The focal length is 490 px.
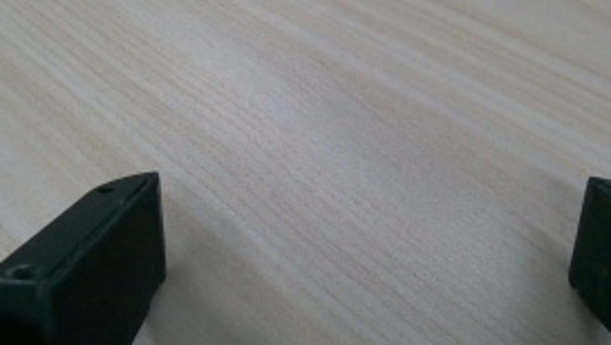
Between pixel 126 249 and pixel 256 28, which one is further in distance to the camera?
pixel 256 28

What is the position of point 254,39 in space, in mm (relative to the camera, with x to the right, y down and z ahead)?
(-14, -36, 131)

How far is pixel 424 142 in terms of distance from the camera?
115 mm

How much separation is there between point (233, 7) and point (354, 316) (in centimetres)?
9.0

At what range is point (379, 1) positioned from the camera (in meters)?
0.137

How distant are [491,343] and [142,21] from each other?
0.118 meters

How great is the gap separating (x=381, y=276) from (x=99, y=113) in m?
0.079

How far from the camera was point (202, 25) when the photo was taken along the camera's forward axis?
0.134 m

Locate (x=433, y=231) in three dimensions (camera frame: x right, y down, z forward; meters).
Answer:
(0.028, 0.013, 0.105)

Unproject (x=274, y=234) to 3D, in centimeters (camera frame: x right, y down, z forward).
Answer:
(-0.7, 1.3, 10.6)

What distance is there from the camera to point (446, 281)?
3.95 inches

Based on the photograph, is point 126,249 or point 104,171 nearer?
point 126,249

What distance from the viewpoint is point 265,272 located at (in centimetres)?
10.2

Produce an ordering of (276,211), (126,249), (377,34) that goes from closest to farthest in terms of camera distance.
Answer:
1. (126,249)
2. (276,211)
3. (377,34)

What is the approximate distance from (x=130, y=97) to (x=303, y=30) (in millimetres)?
49

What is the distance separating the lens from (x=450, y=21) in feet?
0.436

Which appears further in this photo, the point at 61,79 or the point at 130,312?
the point at 61,79

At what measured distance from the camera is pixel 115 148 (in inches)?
4.60

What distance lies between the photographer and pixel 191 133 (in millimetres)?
118

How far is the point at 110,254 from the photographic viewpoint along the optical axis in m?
0.066

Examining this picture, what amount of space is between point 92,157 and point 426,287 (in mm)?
81

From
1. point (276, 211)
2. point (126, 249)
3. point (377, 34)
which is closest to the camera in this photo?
point (126, 249)

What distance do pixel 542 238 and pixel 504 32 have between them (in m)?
0.059
